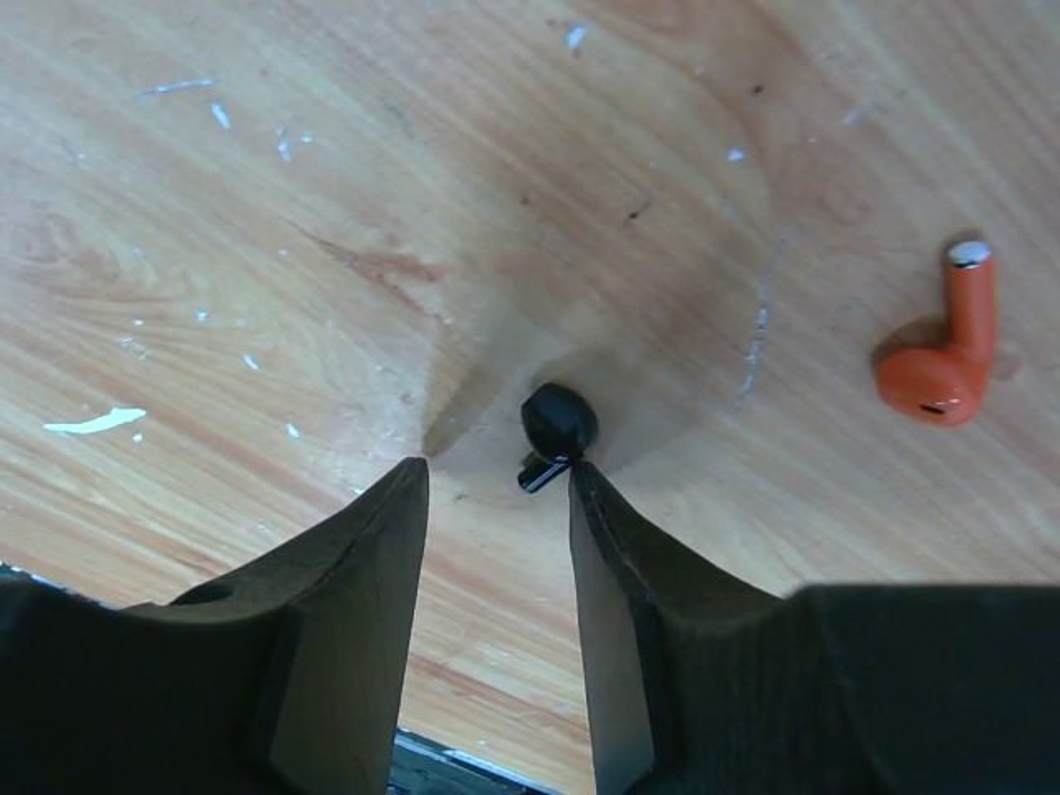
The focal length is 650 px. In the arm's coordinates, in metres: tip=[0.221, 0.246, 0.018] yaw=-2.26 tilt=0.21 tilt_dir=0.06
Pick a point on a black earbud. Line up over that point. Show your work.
Black earbud: pixel (560, 426)
Where the gripper would land: (500, 463)
Offset right in the image ~ 0.014 m
Offset up in the image ~ 0.018 m
Image right, in the arm's axes = (cos(yaw), sin(yaw)) = (cos(-2.26), sin(-2.26)) = (-0.636, -0.772)
Image up, in the arm's axes = (-sin(yaw), cos(yaw)) = (0.772, -0.636)
Move = offset right * image right + offset up * image up = 0.014 * (-0.636, -0.772) + 0.018 * (0.772, -0.636) = (0.005, -0.022) m
Target = tip + move = (0.221, 0.246) + (0.005, -0.022) = (0.226, 0.224) m
Distance to move = sqrt(0.005**2 + (-0.022)**2) = 0.023 m
Lined up to begin with (within 0.02 m)? 0.023 >= 0.02, so no
